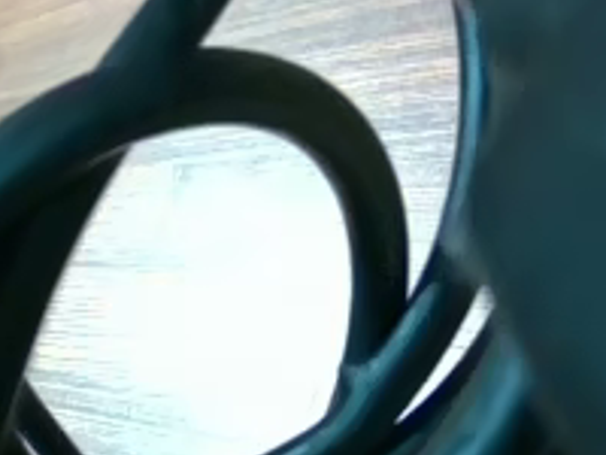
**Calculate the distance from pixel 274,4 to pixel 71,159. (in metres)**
0.388

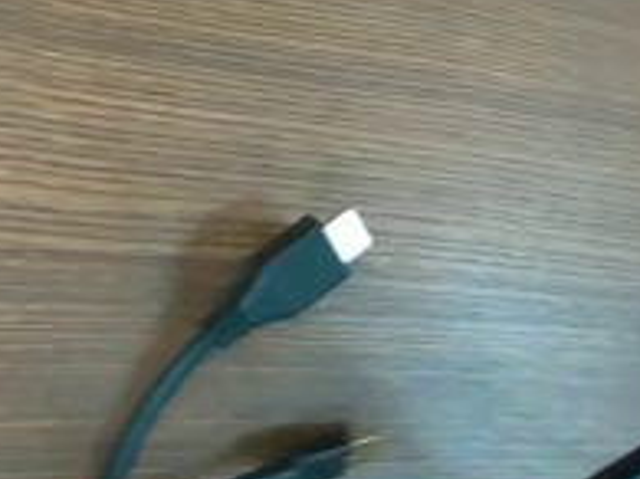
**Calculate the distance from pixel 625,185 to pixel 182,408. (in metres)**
0.174

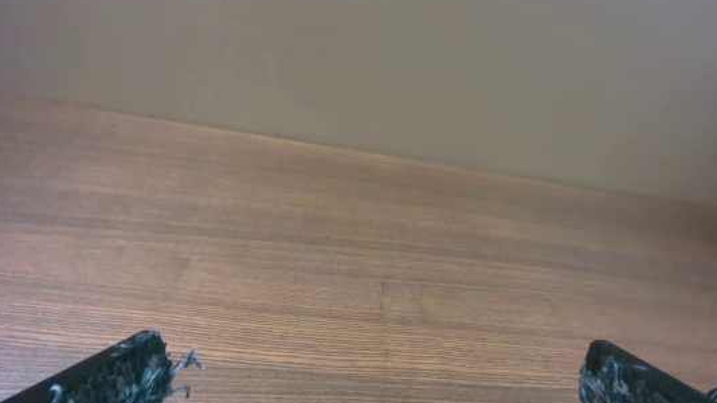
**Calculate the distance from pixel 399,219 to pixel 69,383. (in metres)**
0.424

